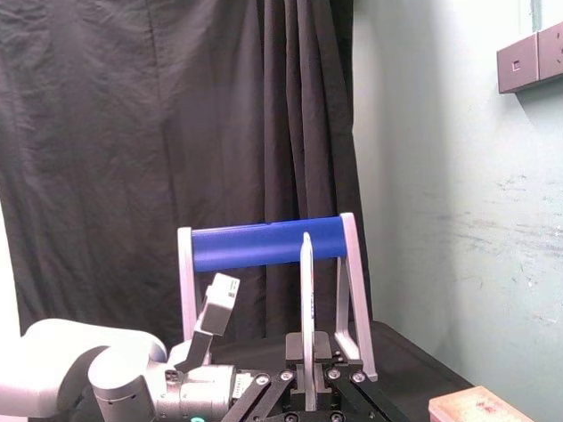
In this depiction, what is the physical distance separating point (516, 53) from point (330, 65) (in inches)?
16.76

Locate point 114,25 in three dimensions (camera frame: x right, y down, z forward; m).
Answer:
(-0.586, -0.652, 1.238)

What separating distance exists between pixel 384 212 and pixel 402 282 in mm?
257

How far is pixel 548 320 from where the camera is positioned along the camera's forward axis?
69.0 cm

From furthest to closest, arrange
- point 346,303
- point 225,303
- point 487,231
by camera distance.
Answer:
point 487,231 → point 346,303 → point 225,303

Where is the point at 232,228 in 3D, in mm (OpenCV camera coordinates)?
(-81, 29, 588)

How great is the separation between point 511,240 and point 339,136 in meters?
0.474

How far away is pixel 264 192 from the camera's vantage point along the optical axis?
3.853 ft

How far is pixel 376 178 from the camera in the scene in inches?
51.14

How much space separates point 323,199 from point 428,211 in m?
0.335

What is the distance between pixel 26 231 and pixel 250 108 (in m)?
0.972

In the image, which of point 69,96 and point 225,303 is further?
point 69,96

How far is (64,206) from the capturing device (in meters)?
1.303

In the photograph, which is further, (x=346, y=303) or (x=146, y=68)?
(x=146, y=68)

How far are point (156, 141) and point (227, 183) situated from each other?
0.975 ft

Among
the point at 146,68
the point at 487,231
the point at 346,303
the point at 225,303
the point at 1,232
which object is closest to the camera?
the point at 225,303

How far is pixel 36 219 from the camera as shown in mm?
1319

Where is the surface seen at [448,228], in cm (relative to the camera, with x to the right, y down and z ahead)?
(45.7, 4.8, 94.9)

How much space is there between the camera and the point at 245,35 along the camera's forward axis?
119.7cm

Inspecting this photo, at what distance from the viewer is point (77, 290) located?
131.7 centimetres

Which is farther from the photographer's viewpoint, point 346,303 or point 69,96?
point 69,96

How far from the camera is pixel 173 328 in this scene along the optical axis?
4.203 ft

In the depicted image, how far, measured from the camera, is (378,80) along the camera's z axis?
47.96 inches
